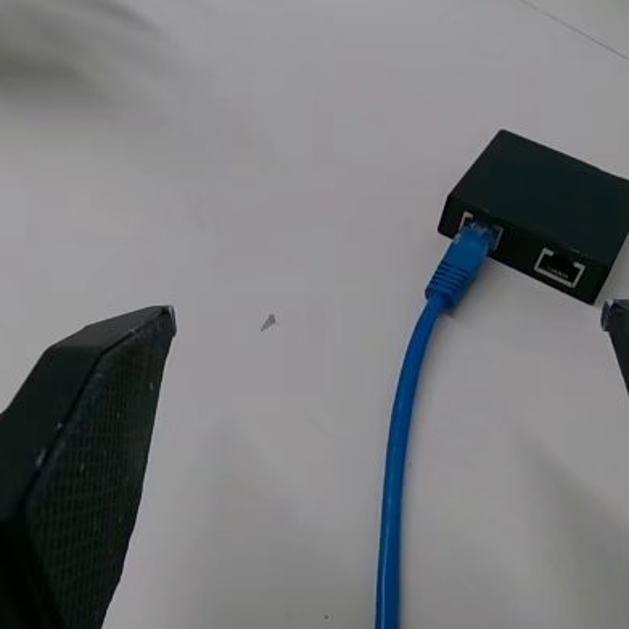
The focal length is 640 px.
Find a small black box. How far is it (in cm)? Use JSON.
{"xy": [565, 214], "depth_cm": 19.4}
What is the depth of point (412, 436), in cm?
15.8
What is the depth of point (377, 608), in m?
0.130
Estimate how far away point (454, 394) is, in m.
0.168
